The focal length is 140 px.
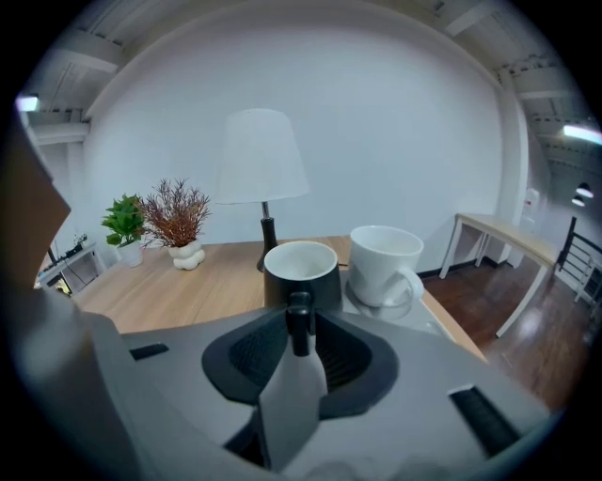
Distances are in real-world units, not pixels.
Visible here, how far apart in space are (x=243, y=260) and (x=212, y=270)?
0.102 metres

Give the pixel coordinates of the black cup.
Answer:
(301, 270)

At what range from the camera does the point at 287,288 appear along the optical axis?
0.375 ft

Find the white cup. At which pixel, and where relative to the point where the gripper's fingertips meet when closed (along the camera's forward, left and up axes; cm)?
[385,264], offset (1.3, -8.4, 2.9)

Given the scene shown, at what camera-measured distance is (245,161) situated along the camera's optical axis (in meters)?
0.218

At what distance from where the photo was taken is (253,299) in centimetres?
28.4

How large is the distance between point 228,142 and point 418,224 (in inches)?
51.38

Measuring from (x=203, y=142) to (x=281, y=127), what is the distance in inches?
37.70

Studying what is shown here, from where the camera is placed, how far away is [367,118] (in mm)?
680

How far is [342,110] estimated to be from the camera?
67.1cm

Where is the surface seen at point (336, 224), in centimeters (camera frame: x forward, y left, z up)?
(96.8, -24.0, 9.7)

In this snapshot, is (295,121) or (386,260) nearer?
(386,260)

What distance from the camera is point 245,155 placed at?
21.6cm

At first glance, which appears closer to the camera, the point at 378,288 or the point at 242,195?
the point at 378,288

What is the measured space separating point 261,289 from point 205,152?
1.041 metres

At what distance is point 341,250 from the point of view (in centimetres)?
47.3

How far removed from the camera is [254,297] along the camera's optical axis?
0.289 meters

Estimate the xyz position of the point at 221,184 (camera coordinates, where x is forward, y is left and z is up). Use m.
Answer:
(0.235, 0.150, 0.102)
